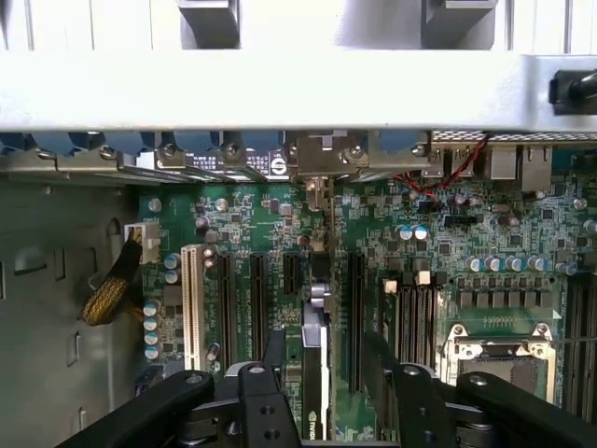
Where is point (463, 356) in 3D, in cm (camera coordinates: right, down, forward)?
(10.6, 8.2, 23.3)

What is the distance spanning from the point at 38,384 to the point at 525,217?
0.906ft

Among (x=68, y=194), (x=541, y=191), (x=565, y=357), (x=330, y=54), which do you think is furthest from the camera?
(x=565, y=357)

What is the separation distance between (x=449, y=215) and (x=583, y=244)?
90 mm

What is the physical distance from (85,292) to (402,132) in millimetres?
171

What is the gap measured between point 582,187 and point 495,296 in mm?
90

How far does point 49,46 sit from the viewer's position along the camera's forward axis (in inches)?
9.41

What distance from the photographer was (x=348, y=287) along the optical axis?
233 millimetres

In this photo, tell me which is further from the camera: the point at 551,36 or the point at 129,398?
the point at 551,36

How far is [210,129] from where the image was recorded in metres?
0.079

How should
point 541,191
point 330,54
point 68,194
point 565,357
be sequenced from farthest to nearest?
1. point 565,357
2. point 541,191
3. point 68,194
4. point 330,54

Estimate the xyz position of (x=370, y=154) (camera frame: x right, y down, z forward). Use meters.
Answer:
(0.024, -0.024, 0.119)

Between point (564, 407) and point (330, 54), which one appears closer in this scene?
point (330, 54)

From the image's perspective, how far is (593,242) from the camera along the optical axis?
0.235m

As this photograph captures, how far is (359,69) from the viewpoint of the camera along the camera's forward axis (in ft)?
0.253

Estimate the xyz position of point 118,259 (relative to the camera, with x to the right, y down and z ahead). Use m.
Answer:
(-0.086, 0.015, 0.176)

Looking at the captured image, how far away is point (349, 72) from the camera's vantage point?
7.7 cm

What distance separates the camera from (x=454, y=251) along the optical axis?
23.4 cm

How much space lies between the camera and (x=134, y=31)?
23.9 centimetres

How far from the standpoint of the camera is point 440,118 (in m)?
0.079

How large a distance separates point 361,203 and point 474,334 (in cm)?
11.3

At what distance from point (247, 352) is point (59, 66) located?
0.648 ft
